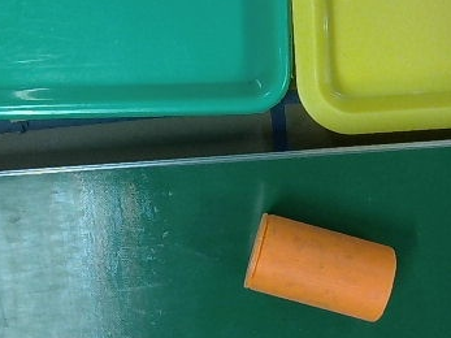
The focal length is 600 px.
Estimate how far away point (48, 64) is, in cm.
42.2
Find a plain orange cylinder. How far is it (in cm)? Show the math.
Location: (313, 267)
Endpoints: (252, 249), (391, 287)
Apparent span = sqrt((391 - 252)^2 + (287 - 249)^2) = 144 px
Physical span ≈ 8.3 cm
Depth = focal length * physical span / apparent span = 600 * 8.3 / 144 = 34.6 cm
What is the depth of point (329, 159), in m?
0.367
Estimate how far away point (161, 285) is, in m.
0.380
